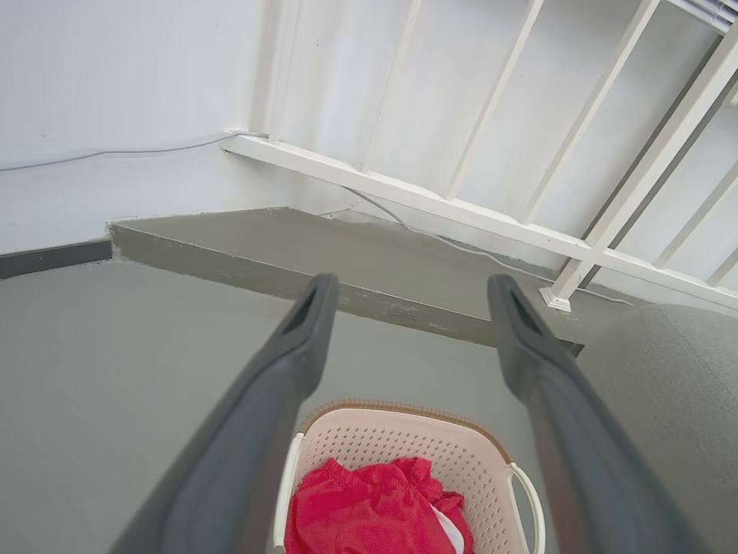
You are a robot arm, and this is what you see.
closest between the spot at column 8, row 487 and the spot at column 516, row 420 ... the spot at column 8, row 487
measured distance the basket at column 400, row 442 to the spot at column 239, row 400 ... 0.482m
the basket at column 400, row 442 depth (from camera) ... 0.507m
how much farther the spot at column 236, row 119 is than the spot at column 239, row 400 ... 0.644m
